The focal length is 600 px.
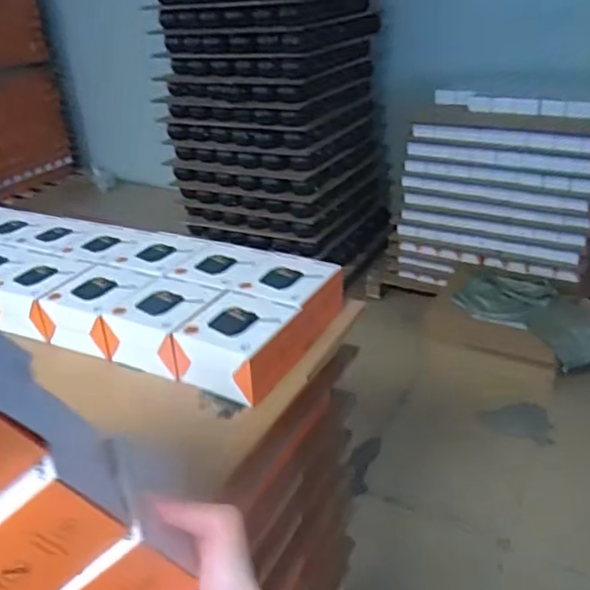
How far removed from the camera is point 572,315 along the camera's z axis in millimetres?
2089

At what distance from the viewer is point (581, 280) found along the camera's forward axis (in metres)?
2.322

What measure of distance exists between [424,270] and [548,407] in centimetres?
74.7

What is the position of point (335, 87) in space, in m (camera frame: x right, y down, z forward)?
(0.172, -0.879, 2.547)

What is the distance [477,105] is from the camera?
2496 millimetres

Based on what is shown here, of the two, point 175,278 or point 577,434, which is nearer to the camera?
point 175,278

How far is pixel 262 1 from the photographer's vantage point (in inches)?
91.92

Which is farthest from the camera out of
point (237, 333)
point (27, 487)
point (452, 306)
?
point (452, 306)

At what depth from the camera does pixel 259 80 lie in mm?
2453

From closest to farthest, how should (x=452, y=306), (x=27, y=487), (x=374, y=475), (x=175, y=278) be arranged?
(x=27, y=487) → (x=175, y=278) → (x=374, y=475) → (x=452, y=306)

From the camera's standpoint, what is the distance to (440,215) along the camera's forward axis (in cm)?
254.7

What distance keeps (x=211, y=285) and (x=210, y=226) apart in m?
2.231

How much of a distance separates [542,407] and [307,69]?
1549 millimetres

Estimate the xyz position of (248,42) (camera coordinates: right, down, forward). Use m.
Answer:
(-0.184, -1.013, 2.406)

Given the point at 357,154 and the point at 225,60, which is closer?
the point at 225,60

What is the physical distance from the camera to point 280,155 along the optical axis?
2.518 m

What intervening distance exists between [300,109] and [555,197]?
1.040 meters

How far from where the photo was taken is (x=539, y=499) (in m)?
1.750

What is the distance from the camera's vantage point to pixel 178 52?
2.539 m

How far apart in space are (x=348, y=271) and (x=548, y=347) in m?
0.962

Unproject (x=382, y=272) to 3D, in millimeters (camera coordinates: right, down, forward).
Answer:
(392, -100, 2688)

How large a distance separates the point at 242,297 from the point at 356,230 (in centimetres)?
225.9

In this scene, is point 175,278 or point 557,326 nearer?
point 175,278
